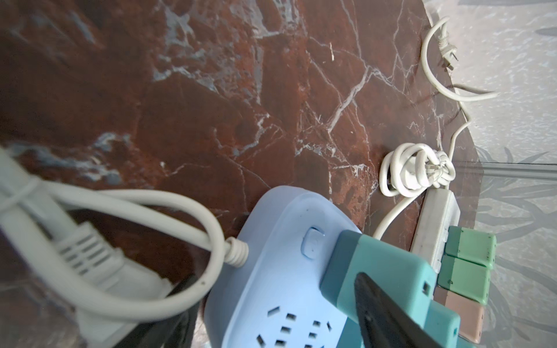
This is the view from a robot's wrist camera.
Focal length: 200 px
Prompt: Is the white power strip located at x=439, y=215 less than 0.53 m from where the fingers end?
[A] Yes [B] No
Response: [A]

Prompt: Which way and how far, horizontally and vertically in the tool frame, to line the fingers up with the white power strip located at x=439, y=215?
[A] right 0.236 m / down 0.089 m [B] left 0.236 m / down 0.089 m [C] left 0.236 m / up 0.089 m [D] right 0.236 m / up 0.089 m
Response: [A]

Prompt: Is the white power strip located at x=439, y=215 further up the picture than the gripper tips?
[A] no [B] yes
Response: [B]

